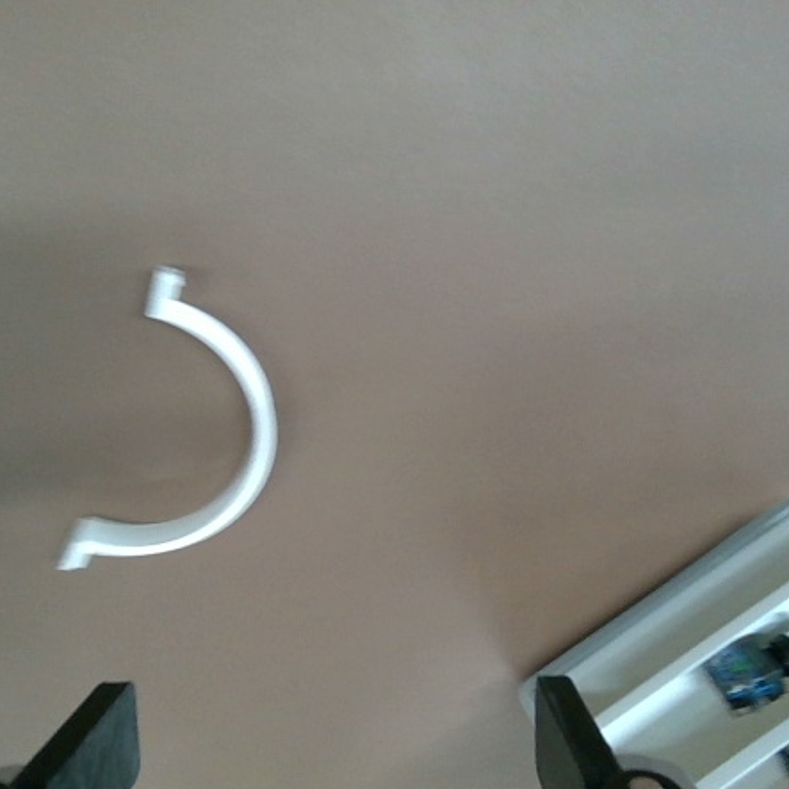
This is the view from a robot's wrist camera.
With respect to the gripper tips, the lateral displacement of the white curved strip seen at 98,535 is 16.7 centimeters left.
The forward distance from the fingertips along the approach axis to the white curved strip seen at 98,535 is 26.4 centimeters.
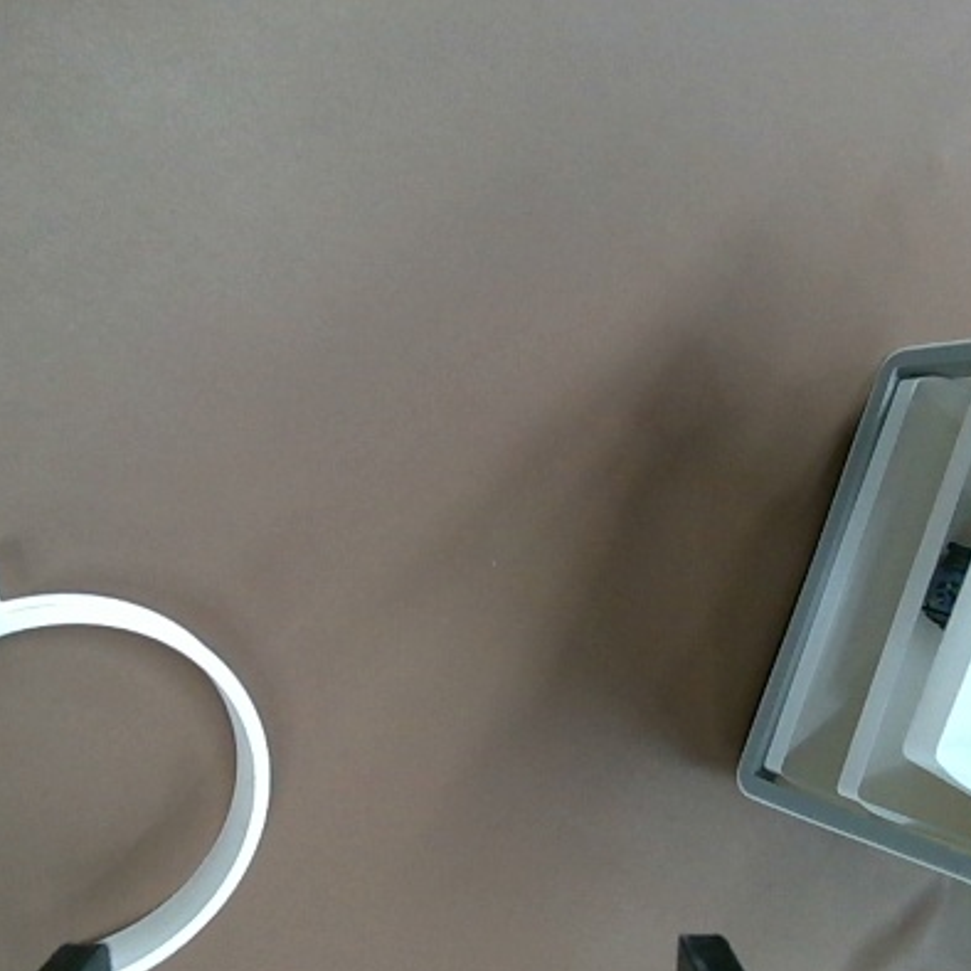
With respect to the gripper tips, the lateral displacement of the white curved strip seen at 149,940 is 12.1 centimeters left.
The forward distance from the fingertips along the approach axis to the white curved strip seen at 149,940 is 22.6 centimeters.
